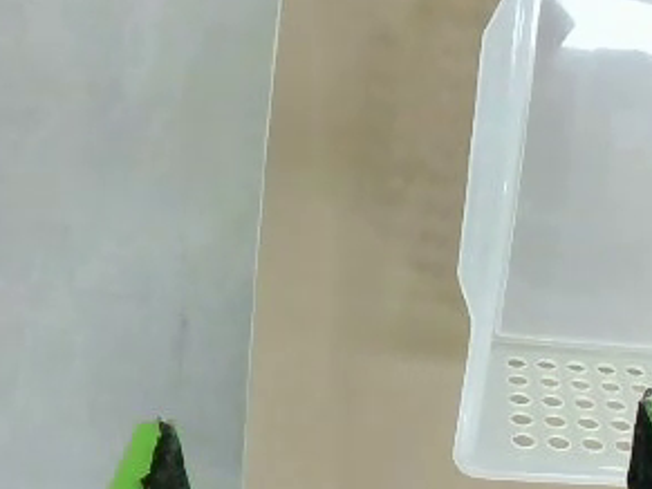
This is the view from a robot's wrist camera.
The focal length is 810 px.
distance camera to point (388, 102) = 28.9cm.
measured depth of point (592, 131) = 28.2cm.
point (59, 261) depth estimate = 135.8cm.
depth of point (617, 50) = 27.0cm.
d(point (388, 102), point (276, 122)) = 4.2cm.
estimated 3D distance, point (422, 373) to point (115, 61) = 102.4cm.
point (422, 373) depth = 32.6cm.
